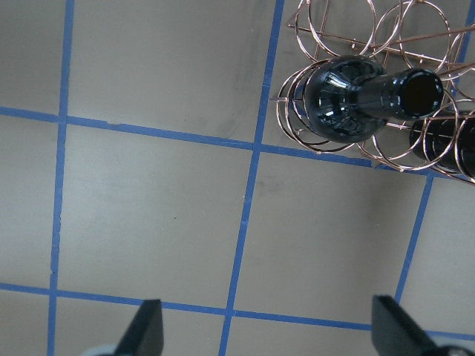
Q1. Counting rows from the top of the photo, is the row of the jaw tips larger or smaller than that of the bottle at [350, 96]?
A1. larger

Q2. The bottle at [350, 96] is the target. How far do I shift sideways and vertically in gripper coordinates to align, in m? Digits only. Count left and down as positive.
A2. [-0.071, -0.107]

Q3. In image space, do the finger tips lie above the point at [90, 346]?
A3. yes

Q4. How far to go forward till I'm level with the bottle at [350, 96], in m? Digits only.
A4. 0.110

